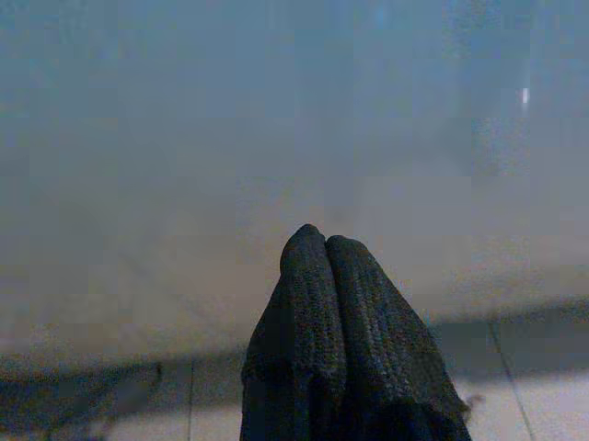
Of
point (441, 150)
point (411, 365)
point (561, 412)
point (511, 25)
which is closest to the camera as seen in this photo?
point (411, 365)

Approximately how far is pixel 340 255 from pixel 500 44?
178mm

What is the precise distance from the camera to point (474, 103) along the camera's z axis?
223 millimetres

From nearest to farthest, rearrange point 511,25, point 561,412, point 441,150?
point 511,25 < point 441,150 < point 561,412

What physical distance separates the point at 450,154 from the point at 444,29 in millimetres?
100

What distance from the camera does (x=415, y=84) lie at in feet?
0.680

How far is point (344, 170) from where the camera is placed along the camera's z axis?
26.6 centimetres

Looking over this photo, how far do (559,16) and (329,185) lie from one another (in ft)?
0.523

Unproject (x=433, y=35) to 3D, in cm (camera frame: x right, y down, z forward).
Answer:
(6.6, -9.1, 18.3)

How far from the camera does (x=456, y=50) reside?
0.629 ft

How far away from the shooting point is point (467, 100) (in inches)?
8.68

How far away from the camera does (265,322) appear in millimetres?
70

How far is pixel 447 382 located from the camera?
0.200 feet

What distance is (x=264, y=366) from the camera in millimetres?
62

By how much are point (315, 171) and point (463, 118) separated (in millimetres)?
100

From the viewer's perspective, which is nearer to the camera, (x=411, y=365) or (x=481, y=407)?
(x=411, y=365)

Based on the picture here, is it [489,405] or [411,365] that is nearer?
[411,365]

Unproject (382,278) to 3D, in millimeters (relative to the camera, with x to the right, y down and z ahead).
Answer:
(16, 11, 71)

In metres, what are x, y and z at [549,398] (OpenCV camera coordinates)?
(0.387, 0.276, 0.577)

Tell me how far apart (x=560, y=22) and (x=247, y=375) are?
219mm

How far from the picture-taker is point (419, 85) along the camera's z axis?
20.8 cm

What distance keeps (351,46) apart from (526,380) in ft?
2.069

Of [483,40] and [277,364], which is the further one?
[483,40]
